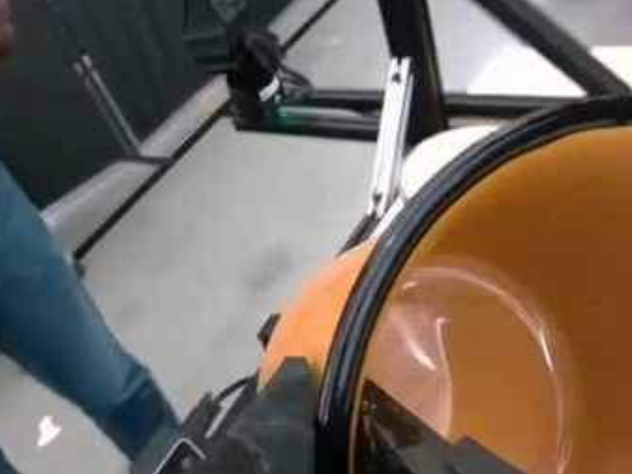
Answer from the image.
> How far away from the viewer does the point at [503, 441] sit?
The camera is 151 millimeters from the point at [503, 441].
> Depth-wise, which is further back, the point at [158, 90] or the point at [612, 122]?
Looks like the point at [158, 90].
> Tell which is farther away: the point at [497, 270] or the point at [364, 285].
The point at [497, 270] sits farther back.
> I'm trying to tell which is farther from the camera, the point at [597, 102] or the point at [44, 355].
That's the point at [44, 355].
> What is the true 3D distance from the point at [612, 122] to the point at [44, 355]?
Estimated: 787 millimeters.
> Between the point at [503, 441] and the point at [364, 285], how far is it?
~79 millimeters
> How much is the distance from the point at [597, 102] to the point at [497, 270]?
They're about 49 millimeters apart.
